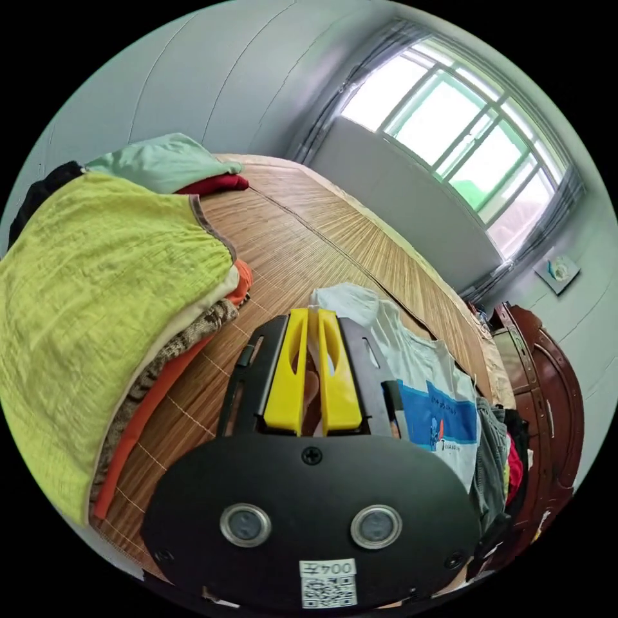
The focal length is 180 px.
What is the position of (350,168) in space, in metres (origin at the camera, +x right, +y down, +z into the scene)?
(0.583, -2.191, 2.152)

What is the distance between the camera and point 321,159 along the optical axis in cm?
221.7

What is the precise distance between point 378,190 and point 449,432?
2902 mm

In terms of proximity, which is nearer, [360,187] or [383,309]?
[383,309]

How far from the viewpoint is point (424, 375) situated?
0.52 meters

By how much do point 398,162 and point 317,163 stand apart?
4.078 ft

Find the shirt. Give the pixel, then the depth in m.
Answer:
[418, 367], 0.525 m

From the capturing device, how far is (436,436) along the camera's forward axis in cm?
40.2

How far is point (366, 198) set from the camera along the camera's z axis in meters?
2.34

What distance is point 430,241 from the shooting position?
2.30 meters

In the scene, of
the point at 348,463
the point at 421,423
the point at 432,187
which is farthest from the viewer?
the point at 432,187

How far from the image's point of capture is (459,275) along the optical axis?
2.33 metres

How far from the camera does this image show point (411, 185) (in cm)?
197.2

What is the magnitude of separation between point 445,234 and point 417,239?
0.47 meters

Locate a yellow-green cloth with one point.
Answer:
(96, 290)

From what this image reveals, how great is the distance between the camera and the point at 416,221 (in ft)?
7.34

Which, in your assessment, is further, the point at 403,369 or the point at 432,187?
the point at 432,187

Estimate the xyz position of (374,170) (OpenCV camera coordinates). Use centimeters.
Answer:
(92.4, -209.4, 204.9)

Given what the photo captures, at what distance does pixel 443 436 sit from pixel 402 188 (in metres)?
2.90
